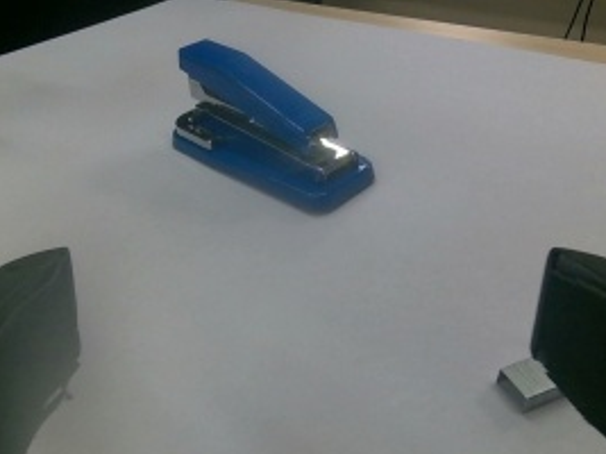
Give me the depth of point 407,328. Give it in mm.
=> 194
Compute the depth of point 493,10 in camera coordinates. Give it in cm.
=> 140.5
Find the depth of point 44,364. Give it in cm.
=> 7.1
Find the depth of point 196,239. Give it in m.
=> 0.243
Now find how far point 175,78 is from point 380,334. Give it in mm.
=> 312
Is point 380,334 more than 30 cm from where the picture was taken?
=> No.
